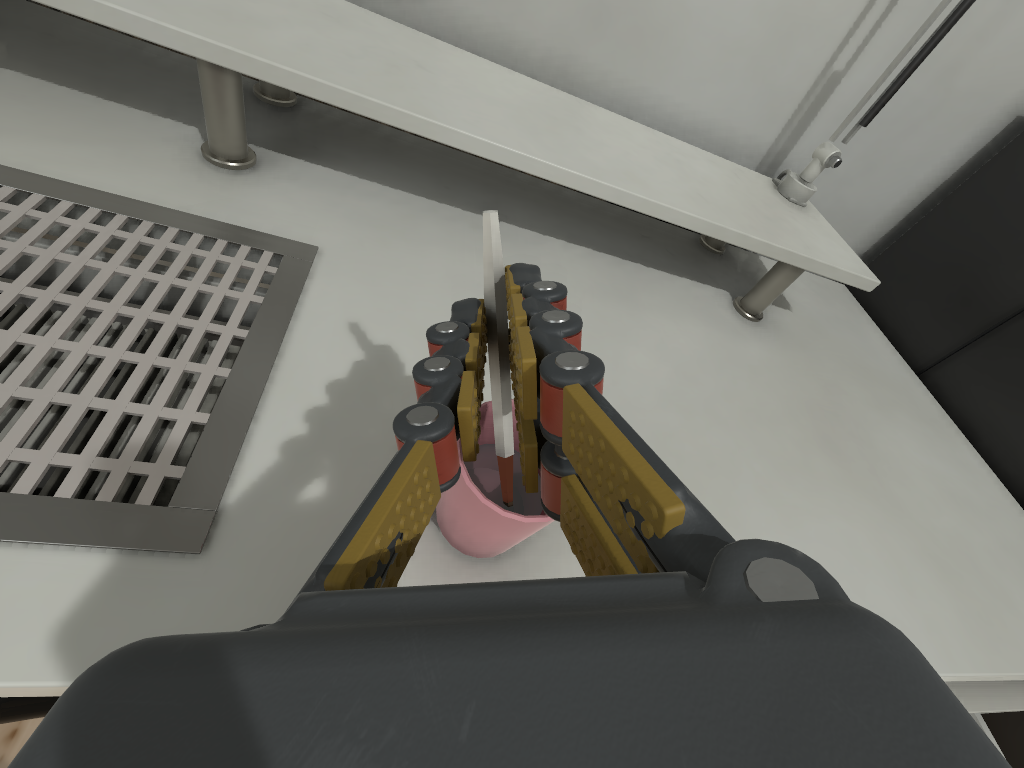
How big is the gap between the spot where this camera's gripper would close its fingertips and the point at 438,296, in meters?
0.212

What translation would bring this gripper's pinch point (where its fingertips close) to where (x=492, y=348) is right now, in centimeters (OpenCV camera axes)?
(-0.3, 0.3, 1.5)

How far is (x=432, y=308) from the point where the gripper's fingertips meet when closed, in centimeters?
20.0

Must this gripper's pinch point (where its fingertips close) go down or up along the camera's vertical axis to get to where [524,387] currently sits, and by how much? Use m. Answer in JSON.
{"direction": "down", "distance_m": 0.018}

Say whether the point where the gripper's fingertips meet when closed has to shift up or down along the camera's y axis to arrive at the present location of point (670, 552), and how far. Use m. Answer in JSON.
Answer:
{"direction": "down", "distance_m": 0.042}

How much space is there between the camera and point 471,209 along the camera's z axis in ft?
1.528

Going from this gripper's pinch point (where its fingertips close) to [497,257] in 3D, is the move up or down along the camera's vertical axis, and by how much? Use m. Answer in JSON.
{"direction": "up", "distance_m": 0.029}

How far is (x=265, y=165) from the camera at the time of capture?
391mm

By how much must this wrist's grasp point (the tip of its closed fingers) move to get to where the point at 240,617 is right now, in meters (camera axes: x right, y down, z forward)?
(-0.112, 0.119, 0.026)

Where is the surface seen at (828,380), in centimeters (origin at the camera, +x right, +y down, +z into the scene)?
(36.1, -0.4, 51.1)

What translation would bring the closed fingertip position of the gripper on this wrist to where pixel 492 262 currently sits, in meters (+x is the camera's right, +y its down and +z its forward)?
(-0.002, -0.027, -0.004)

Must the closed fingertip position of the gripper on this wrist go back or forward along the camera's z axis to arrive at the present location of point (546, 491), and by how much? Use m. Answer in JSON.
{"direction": "back", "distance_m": 0.050}

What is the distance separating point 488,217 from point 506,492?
0.436 ft

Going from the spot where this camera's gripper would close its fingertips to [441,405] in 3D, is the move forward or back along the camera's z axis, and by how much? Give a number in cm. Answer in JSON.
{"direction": "back", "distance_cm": 5.5}

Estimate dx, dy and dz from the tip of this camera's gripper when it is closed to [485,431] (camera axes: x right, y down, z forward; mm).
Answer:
(-9, 43, 72)

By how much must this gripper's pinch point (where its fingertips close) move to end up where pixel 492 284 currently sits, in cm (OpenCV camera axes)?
(-0.2, -2.0, 0.0)

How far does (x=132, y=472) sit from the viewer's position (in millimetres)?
212

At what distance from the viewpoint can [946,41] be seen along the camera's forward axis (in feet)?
1.678
